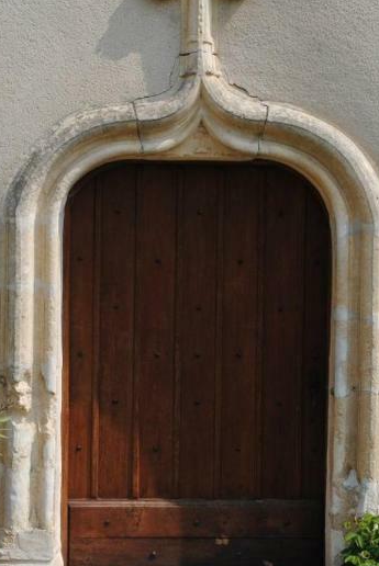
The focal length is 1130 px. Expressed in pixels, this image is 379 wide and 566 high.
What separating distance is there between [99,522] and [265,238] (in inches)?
58.8

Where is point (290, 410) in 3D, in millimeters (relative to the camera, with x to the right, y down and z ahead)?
(462, 585, 5163)

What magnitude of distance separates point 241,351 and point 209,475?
58 centimetres

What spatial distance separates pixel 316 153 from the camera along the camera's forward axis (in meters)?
4.93

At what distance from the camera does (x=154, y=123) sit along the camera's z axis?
15.9 ft

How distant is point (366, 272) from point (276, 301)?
0.46m

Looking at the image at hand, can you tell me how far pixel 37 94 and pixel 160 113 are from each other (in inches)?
21.3

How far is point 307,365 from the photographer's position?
5.16m

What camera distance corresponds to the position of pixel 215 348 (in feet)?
16.9

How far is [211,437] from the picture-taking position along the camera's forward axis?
514cm

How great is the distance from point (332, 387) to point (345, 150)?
1.04 m

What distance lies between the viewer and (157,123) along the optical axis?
15.9ft

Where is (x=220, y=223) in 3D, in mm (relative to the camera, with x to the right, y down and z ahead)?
(139, -271, 5130)

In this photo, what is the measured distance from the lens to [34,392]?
4.89 m

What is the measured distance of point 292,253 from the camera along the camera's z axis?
5148mm

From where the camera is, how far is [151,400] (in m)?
5.12

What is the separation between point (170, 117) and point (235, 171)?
0.46m

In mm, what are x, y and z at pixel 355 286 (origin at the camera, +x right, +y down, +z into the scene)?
(725, 17, 4950)
